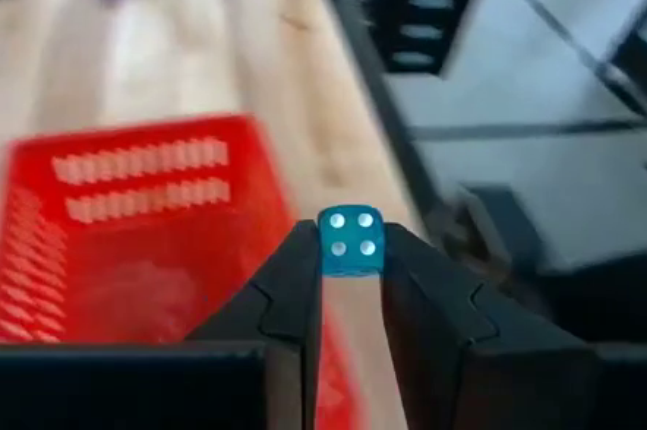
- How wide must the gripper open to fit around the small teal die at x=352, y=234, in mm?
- 13 mm
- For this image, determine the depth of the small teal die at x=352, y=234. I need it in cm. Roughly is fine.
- 10 cm
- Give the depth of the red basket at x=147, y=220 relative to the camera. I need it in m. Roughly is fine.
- 0.25 m
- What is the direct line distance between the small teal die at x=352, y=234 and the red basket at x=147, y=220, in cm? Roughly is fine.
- 18 cm
